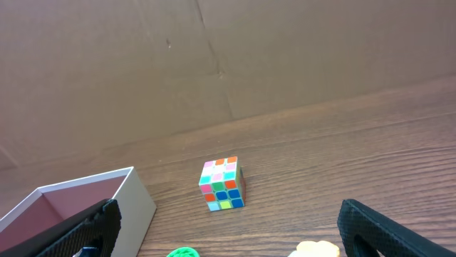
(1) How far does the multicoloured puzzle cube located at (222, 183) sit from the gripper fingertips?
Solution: It's 24.1 centimeters.
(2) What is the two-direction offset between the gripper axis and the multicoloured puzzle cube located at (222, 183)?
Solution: It's 0.6 centimeters to the left and 13.9 centimeters down in the gripper's frame.
